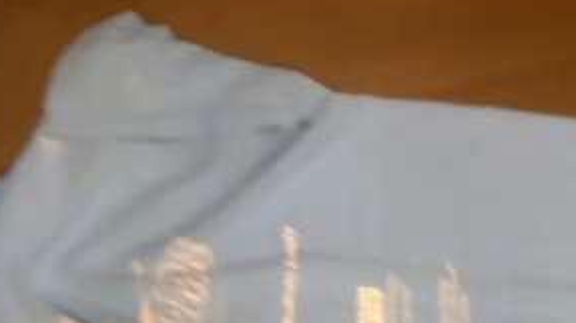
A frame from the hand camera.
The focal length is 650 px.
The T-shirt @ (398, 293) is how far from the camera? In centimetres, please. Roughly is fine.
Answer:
The distance between the lens and the T-shirt @ (398, 293) is 47 centimetres.
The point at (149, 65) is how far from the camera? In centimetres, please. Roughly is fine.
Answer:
The distance between the lens and the point at (149, 65) is 50 centimetres.
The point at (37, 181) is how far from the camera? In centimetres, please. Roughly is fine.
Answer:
The distance between the lens and the point at (37, 181) is 46 centimetres.
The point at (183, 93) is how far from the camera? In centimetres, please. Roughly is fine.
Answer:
The distance between the lens and the point at (183, 93) is 50 centimetres.
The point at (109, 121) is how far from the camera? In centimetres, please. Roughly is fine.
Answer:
The distance between the lens and the point at (109, 121) is 48 centimetres.
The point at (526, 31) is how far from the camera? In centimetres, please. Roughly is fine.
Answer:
The distance between the lens and the point at (526, 31) is 56 centimetres.
